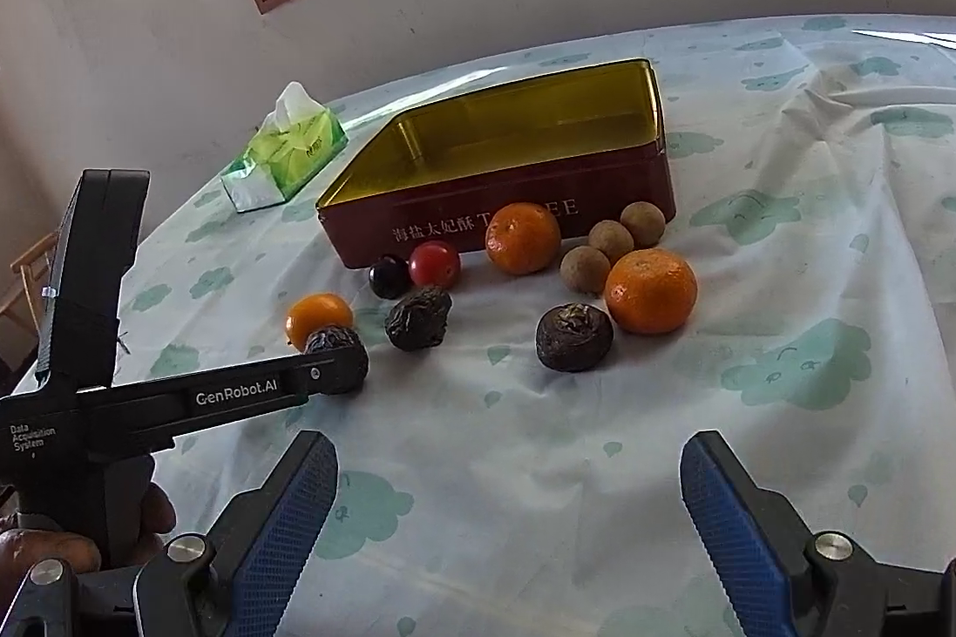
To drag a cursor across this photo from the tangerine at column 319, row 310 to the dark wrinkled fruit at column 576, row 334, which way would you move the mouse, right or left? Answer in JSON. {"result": "right"}
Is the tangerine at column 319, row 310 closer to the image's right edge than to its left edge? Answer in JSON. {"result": "no"}
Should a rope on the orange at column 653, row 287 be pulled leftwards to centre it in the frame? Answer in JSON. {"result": "yes"}
